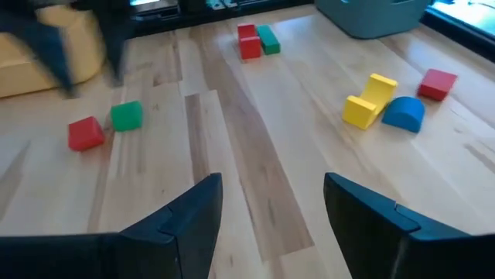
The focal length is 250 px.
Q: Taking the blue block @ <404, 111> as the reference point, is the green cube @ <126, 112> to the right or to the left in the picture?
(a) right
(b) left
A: b
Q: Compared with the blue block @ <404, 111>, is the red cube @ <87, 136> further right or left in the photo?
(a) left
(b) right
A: a
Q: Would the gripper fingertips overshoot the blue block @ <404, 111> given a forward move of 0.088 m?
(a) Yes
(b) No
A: b
